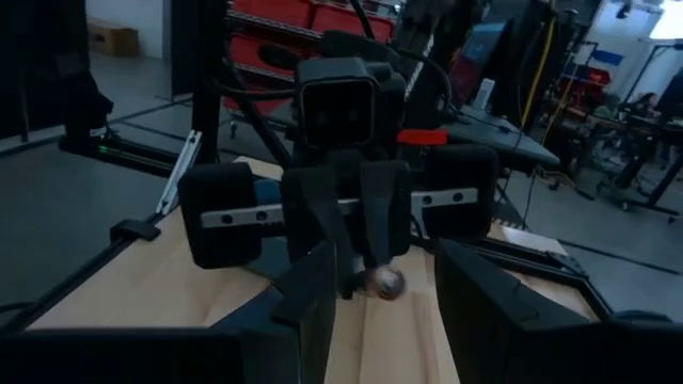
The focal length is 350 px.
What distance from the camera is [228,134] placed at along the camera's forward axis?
2863mm

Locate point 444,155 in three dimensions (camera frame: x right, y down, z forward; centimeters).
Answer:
(6.0, -2.3, 20.8)

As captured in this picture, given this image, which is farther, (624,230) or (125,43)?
(125,43)

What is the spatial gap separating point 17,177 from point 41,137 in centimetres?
60.0

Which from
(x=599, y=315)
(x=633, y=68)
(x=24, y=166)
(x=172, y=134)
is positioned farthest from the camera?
(x=633, y=68)

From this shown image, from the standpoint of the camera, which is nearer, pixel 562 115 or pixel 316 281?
pixel 316 281

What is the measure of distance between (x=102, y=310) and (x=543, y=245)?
2.537 feet

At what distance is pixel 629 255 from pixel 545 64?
103.09 inches

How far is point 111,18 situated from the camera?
4237 mm

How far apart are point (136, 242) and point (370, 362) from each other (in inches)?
13.83

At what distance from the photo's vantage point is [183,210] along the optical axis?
19.4 cm

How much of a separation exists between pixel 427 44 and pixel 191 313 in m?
0.396

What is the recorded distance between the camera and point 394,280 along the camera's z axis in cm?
12.4

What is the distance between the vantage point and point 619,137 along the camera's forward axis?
4.109m

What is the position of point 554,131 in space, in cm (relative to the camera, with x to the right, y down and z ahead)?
(270.9, -79.4, 445.1)

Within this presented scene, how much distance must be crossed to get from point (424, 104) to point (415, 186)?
316mm

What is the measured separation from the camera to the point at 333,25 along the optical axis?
2478 mm

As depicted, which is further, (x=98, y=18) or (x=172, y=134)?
(x=98, y=18)

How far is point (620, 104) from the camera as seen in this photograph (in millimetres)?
4280

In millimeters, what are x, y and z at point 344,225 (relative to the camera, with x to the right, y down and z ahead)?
(0, 15, 162)

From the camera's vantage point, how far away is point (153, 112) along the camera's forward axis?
3.199 meters

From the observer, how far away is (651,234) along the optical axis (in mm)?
3406

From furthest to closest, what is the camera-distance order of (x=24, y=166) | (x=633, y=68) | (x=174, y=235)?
(x=633, y=68) > (x=24, y=166) > (x=174, y=235)
